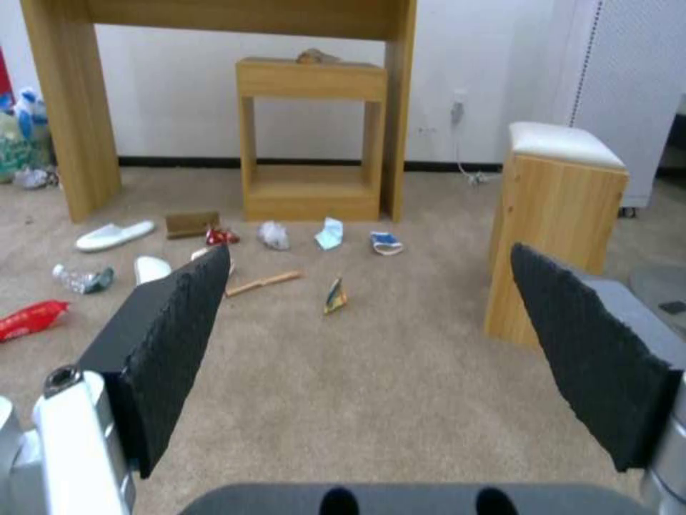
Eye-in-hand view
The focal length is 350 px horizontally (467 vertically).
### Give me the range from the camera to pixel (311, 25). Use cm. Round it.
160 cm

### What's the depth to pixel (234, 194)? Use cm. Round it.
172 cm

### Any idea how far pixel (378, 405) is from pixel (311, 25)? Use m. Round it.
1.36 m

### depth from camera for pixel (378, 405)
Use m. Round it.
0.79 m

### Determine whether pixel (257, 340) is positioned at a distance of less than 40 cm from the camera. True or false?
false

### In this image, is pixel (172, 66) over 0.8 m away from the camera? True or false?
true

